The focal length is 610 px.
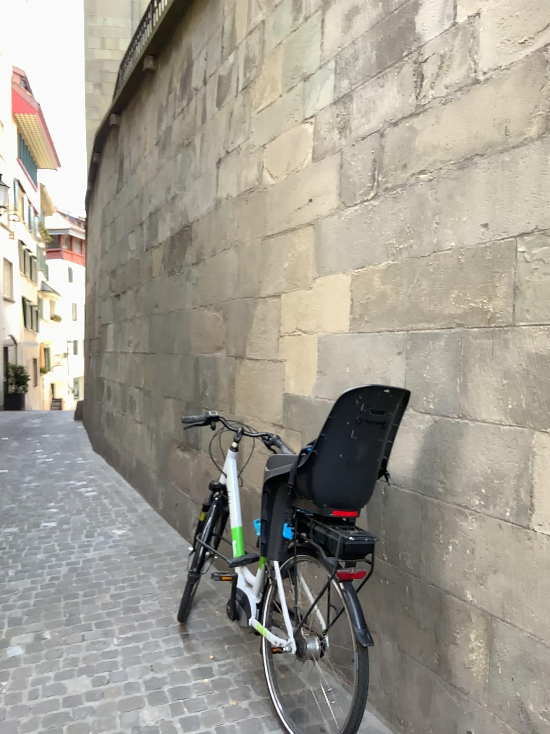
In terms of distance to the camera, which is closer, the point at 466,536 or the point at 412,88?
the point at 466,536

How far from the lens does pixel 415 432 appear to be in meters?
2.22

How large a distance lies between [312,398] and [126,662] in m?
1.49

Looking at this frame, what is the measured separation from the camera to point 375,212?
2484 millimetres

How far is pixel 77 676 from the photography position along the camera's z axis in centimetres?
273

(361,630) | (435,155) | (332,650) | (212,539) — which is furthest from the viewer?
(212,539)

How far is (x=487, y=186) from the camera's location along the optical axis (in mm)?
1957

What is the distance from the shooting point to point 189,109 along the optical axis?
15.5ft

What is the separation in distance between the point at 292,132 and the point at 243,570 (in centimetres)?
215

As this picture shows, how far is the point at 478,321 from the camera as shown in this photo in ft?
6.49

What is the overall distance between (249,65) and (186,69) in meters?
1.40

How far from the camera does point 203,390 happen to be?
4.29 metres

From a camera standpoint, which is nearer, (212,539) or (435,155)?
(435,155)

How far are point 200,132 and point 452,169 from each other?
9.21ft

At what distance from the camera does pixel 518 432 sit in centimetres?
181

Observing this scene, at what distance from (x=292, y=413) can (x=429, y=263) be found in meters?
1.16

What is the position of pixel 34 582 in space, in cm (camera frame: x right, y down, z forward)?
(-148, 133, 376)

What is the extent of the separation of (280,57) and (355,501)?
7.89 feet

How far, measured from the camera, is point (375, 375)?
2432mm

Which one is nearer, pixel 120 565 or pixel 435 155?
pixel 435 155

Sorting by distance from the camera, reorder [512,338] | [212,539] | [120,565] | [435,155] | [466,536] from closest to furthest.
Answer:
[512,338] < [466,536] < [435,155] < [212,539] < [120,565]

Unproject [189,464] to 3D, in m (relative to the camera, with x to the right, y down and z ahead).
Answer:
(-0.63, 0.72, 4.44)

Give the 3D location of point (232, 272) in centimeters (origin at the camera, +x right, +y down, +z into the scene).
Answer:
(-27, -57, 382)
